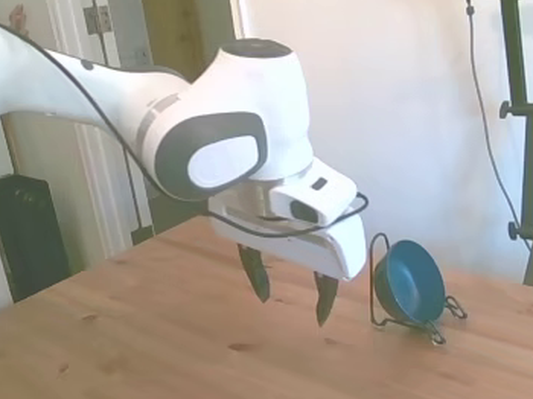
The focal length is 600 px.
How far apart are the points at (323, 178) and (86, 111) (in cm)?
25.0
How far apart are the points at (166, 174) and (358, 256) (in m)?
0.228
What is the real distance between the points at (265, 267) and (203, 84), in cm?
29.0
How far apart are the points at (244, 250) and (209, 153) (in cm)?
23.2
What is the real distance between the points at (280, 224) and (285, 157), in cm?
9.8
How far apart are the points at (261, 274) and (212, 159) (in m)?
0.255
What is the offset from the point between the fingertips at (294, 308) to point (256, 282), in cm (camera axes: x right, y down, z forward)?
-4.8, -3.2, 0.1
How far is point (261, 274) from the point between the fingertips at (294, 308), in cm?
6.0
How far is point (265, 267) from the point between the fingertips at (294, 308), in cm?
6.3
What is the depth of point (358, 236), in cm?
63.6
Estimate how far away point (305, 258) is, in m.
0.667
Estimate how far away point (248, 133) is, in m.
0.553
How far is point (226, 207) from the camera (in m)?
0.712
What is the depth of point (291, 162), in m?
0.610
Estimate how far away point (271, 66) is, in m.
0.563
